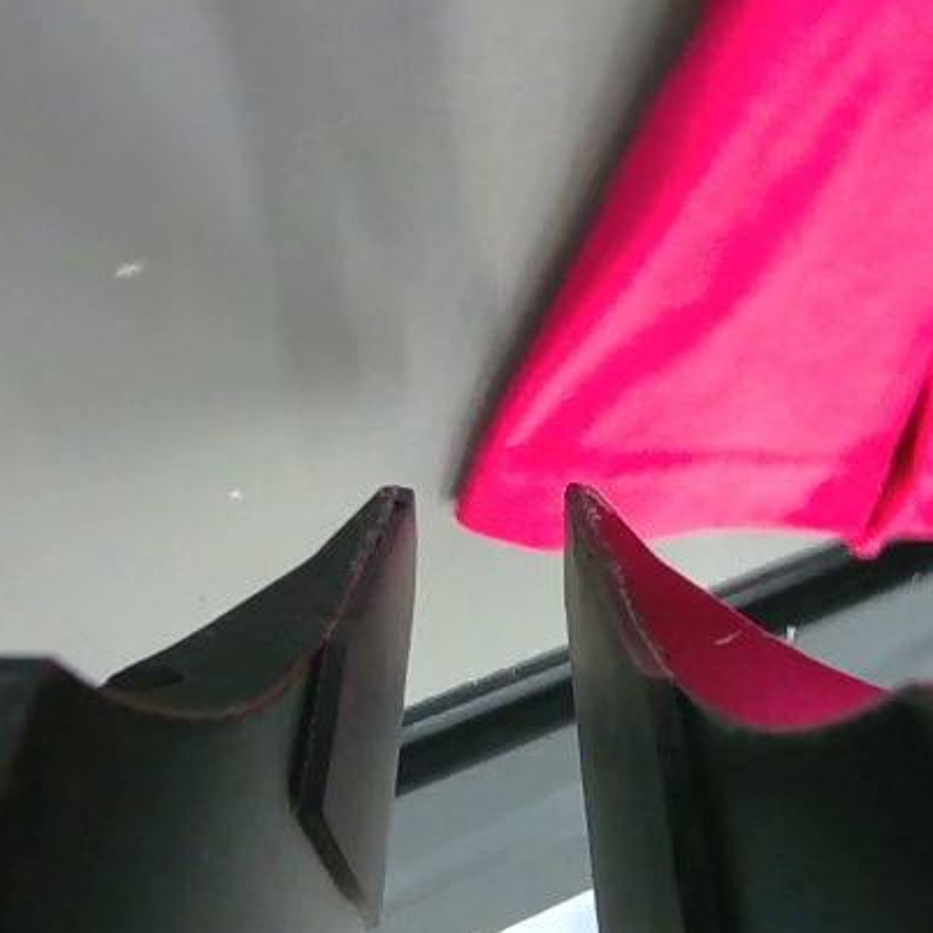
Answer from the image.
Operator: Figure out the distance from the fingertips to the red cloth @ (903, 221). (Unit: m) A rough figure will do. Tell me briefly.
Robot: Something like 0.11 meters.
